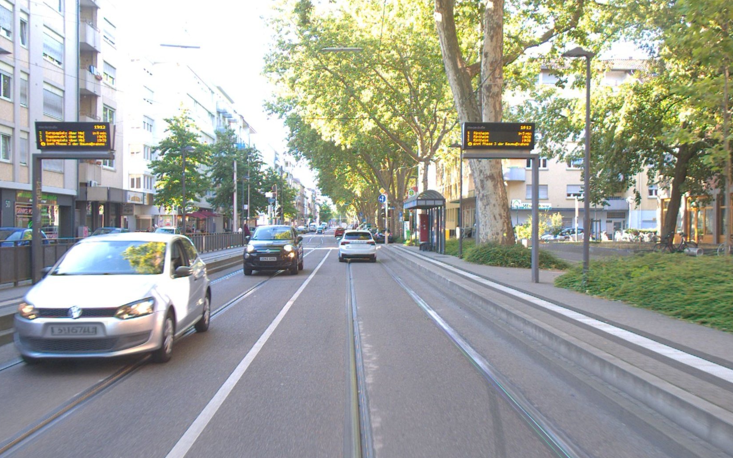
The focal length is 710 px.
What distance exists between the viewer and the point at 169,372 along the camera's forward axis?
772 cm

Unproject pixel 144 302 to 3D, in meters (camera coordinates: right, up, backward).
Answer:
(-2.55, -0.80, -8.23)

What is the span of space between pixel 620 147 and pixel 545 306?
2191 centimetres

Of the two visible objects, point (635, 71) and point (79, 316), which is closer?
point (79, 316)

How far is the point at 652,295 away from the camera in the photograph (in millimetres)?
11415

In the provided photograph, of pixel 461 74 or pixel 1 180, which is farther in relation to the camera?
pixel 1 180

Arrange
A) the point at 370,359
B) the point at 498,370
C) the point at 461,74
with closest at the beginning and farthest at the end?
the point at 498,370 → the point at 370,359 → the point at 461,74

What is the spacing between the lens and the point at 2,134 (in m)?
33.4

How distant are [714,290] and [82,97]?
143 feet

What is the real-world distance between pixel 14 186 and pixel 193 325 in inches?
1137

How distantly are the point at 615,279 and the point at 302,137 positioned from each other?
58686 millimetres

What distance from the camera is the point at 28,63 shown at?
36.0m

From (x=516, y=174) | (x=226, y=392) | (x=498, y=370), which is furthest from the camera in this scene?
(x=516, y=174)

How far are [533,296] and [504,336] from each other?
278cm

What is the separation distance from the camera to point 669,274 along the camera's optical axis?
1135 centimetres

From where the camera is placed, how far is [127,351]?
26.5ft

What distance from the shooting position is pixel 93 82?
44245 millimetres

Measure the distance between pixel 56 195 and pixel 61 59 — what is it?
738 centimetres

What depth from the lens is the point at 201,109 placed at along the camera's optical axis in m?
78.7

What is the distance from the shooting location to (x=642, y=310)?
10.7 m

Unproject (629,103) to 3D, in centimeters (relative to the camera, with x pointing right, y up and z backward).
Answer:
(1136, 518, -3086)

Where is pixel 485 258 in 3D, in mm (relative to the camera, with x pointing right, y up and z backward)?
(4109, -982, -24676)

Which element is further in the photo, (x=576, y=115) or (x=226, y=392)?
(x=576, y=115)
